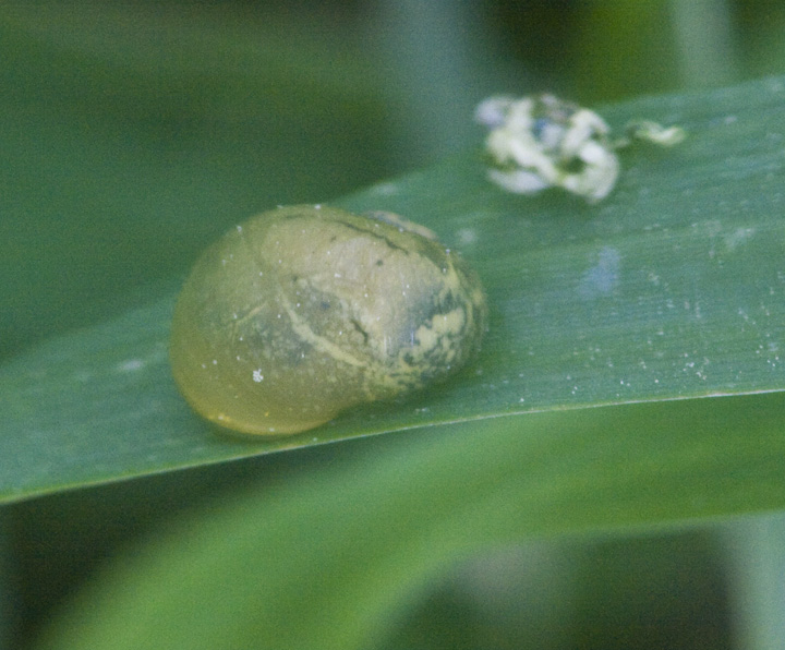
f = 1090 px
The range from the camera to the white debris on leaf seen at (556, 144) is 4 cm.
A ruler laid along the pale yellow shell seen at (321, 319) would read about 1 cm.
